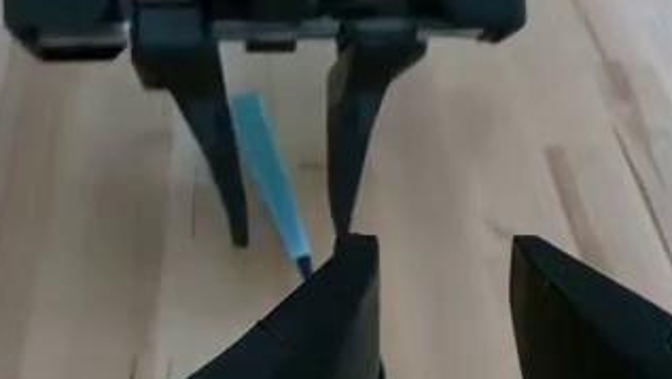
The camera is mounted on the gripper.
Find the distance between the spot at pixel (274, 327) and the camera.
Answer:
The spot at pixel (274, 327) has a depth from the camera of 76mm.
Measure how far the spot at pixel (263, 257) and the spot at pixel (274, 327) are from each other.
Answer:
The direct distance between the spot at pixel (263, 257) and the spot at pixel (274, 327) works out to 211mm.
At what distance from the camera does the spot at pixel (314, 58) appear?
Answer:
Measured from the camera, the spot at pixel (314, 58) is 358mm away.
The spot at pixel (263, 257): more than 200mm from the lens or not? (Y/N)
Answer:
Y
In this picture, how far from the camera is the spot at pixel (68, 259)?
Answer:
The range from the camera to the spot at pixel (68, 259) is 276mm.
